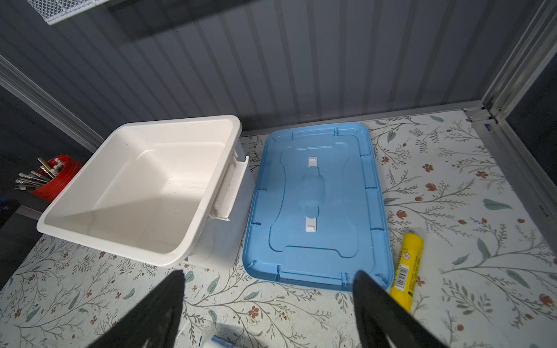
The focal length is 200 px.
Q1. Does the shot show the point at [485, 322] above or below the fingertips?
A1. The point at [485, 322] appears below the fingertips in the shot.

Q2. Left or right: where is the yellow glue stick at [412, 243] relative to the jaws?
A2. Right for the yellow glue stick at [412, 243].

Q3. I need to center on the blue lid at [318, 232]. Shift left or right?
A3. Confirmed: right.

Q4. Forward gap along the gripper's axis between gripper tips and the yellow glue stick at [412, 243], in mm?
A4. 146 mm or so.

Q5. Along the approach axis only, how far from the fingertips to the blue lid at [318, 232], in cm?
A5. The blue lid at [318, 232] is 20.4 cm ahead.

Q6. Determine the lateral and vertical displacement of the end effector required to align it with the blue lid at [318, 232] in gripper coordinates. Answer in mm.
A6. In the gripper frame, pointing the fingers straight at the blue lid at [318, 232] calls for a shift of 93 mm to the right and 166 mm down.

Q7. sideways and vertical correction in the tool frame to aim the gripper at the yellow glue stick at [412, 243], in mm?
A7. The gripper should go 215 mm to the right and 131 mm down.

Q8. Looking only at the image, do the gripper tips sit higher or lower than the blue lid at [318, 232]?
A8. In the image, the gripper tips appear lower than the blue lid at [318, 232].

